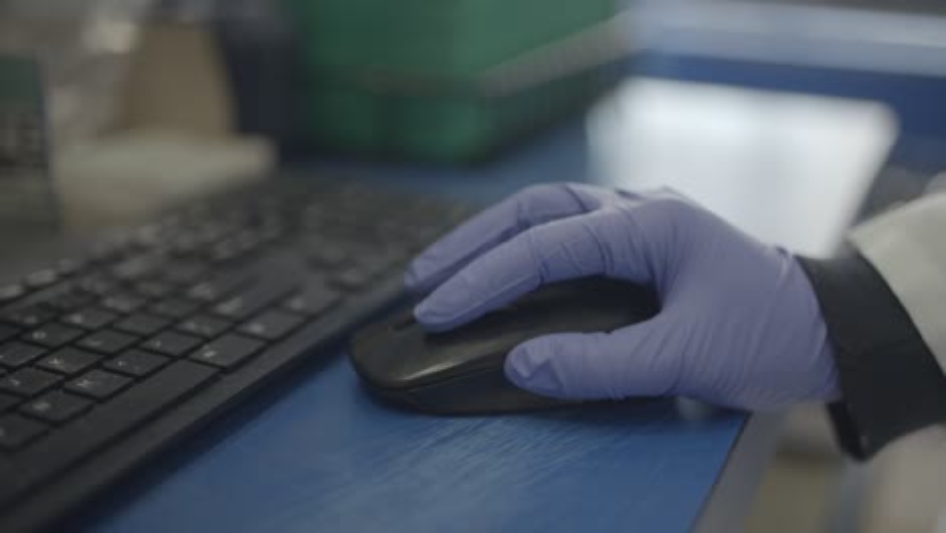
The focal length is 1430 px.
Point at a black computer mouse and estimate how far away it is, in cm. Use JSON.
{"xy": [488, 346], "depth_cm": 49.2}
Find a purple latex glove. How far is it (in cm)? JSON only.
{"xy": [661, 249], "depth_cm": 51.5}
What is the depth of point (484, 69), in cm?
76.6
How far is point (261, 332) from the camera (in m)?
0.518
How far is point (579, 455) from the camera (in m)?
0.474
